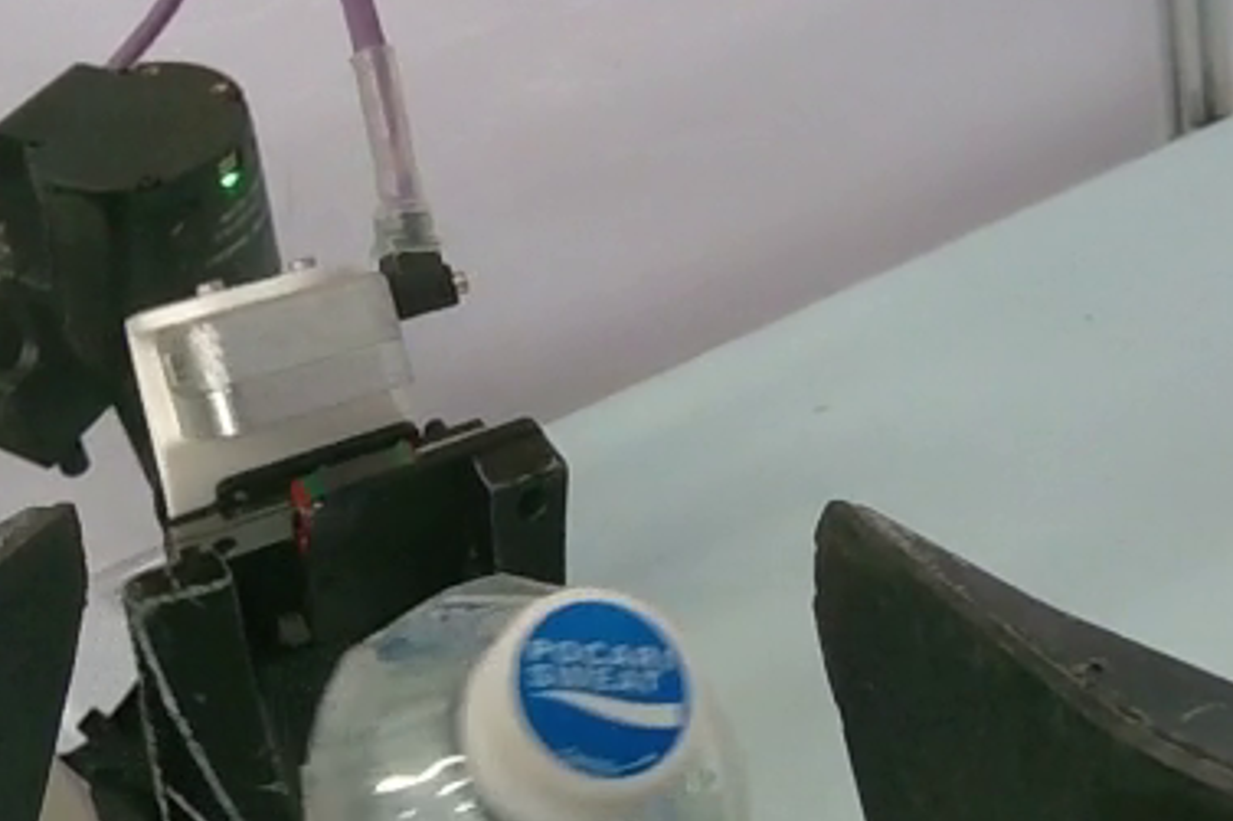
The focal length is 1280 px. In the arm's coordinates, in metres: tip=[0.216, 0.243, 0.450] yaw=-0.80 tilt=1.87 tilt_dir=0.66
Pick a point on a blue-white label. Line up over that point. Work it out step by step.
Blue-white label: at (596, 672)
Going straight down, the gripper lands at: (570, 794)
Error right in the image ≈ 0.007 m
Error up in the image ≈ 0.014 m
Image right, in the arm's axes = (cos(yaw), sin(yaw)) = (cos(-0.80), sin(-0.80)) = (0.697, -0.717)
Image up, in the arm's axes = (-sin(yaw), cos(yaw)) = (0.717, 0.697)
Move = error right · image right + error up · image up = 0.007 · (0.697, -0.717) + 0.014 · (0.717, 0.697) = (0.015, 0.005) m
Goal = tip + move = (0.216, 0.243) + (0.015, 0.005) = (0.231, 0.248) m
Distance to move = √(0.015² + 0.005²) = 0.016 m
Lined up to begin with (within 0.02 m)? 0.016 < 0.02, so yes
